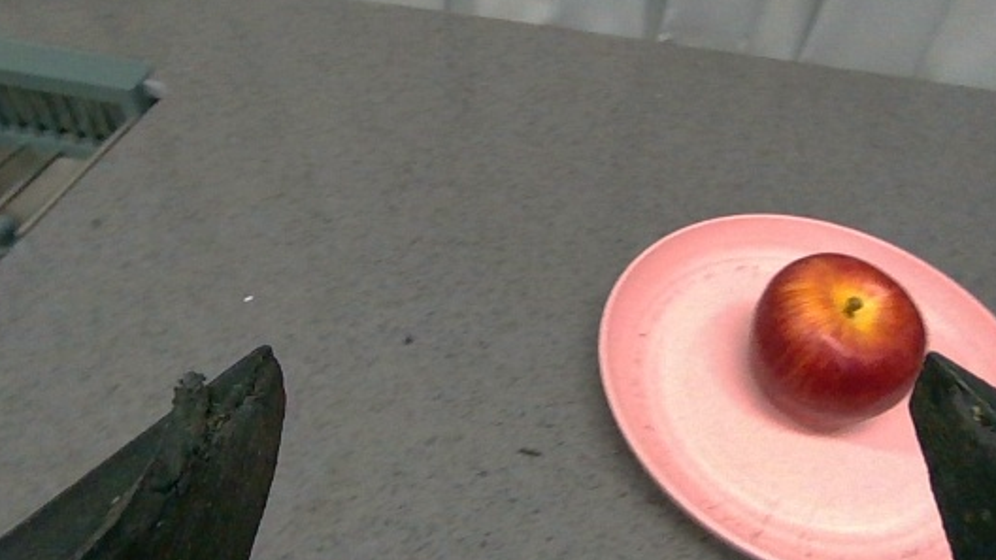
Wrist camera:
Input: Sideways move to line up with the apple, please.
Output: 13.5 cm to the right
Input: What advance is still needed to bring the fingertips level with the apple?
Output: 19.6 cm
